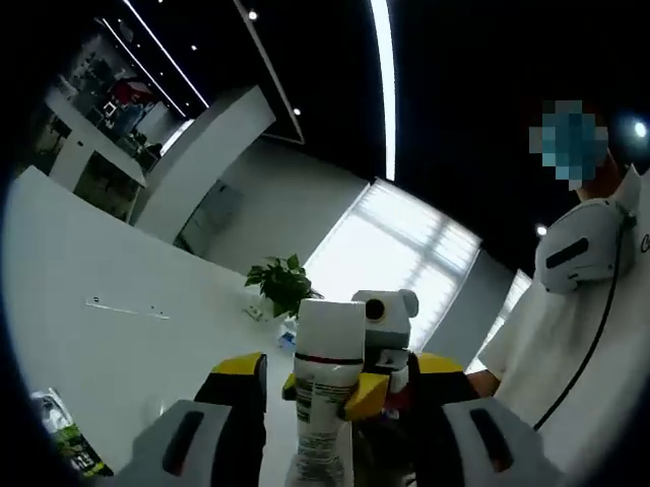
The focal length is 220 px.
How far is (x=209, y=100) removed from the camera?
3084 mm

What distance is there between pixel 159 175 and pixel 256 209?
1523mm

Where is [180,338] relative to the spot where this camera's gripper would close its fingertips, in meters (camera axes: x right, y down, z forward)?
(-0.420, 0.171, 0.321)

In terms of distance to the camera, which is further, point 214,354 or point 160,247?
point 160,247

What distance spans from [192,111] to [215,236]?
4248mm

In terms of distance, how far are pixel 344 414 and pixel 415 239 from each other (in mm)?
2590

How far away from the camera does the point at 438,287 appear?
2.28 meters

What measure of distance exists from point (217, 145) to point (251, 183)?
1.01m

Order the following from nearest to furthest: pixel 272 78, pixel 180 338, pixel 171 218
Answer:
pixel 180 338
pixel 272 78
pixel 171 218

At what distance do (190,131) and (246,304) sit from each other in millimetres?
2516

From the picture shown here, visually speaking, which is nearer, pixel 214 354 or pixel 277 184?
pixel 214 354

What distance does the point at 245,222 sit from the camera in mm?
2903

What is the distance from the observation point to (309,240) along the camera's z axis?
266.0cm

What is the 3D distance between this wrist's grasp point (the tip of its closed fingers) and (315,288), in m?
2.40

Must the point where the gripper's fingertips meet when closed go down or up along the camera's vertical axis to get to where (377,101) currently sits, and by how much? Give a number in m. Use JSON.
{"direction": "up", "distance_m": 1.725}

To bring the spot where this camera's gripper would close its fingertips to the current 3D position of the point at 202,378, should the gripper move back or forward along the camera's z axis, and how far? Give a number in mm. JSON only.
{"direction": "forward", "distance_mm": 259}

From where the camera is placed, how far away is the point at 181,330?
48.0cm

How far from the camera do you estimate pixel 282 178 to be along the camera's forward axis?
3034 mm

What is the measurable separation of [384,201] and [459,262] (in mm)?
1237

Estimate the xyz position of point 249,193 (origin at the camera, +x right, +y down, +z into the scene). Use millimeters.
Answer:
(-1323, -996, 3046)

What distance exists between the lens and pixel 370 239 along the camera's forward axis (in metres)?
2.56

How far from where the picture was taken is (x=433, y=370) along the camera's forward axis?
0.267ft

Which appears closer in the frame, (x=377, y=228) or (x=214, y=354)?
(x=214, y=354)

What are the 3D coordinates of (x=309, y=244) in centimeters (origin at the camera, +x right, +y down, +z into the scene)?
(-31.3, -16.5, 264.6)

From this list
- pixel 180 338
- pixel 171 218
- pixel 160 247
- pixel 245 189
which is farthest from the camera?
pixel 245 189

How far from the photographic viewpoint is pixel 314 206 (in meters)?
2.79

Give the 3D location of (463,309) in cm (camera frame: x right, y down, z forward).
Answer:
(151.5, 61.8, 214.3)
